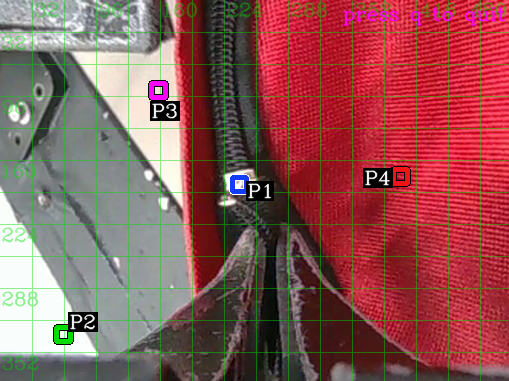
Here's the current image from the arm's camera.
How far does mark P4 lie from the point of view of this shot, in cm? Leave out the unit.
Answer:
16.1
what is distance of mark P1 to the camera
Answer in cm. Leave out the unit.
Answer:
14.8
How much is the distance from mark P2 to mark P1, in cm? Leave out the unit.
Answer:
27.9
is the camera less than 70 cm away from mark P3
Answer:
yep
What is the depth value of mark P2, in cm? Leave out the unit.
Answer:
38.6
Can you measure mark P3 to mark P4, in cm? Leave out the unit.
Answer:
17.0
